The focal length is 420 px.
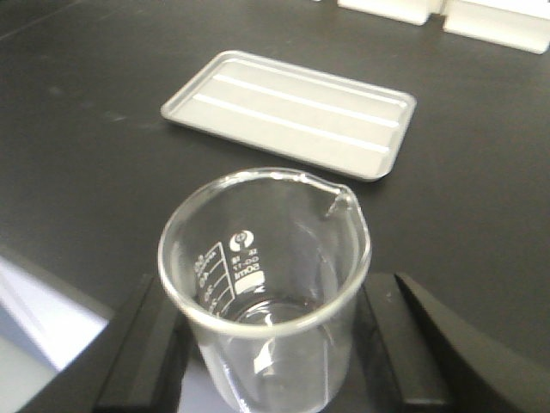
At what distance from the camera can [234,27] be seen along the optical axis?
581 millimetres

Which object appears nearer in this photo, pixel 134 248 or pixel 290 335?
pixel 290 335

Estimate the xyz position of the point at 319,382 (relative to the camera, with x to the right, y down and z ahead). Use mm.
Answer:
(12, 51, 116)

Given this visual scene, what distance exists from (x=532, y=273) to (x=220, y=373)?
0.30 m

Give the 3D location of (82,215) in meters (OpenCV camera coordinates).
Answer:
(-0.157, 0.018, 0.348)

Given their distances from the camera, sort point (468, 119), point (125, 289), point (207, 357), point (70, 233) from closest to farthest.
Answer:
point (207, 357)
point (125, 289)
point (70, 233)
point (468, 119)

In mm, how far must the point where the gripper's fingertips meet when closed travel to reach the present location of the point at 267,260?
23

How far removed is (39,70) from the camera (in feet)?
1.64

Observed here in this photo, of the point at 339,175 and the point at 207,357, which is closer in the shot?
the point at 207,357

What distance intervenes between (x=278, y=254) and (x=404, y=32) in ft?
1.73

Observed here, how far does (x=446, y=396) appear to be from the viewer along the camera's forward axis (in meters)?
0.08

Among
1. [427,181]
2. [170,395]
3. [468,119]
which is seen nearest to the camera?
[170,395]

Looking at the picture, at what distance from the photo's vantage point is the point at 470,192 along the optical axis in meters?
0.38

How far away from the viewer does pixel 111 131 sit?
0.42m

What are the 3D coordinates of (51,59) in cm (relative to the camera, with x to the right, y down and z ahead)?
(-26.8, -16.1, 51.6)

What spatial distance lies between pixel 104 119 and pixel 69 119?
0.04 m

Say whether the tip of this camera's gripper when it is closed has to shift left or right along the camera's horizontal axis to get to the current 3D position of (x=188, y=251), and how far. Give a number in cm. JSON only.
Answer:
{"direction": "left", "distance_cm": 2.3}

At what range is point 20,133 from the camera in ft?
1.37

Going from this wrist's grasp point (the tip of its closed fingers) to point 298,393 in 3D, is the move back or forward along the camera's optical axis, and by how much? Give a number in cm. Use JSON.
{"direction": "back", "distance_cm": 2.9}

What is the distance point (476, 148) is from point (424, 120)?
0.192ft

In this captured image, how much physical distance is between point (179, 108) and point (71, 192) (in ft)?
0.46

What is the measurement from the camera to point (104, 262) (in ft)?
1.04

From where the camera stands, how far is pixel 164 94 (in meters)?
0.47

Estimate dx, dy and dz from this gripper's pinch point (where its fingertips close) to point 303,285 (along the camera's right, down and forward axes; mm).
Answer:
(10, 2, 28)

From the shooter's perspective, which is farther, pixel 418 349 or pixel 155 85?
pixel 155 85

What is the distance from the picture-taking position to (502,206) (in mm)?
367

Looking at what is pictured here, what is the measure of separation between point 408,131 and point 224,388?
371 mm
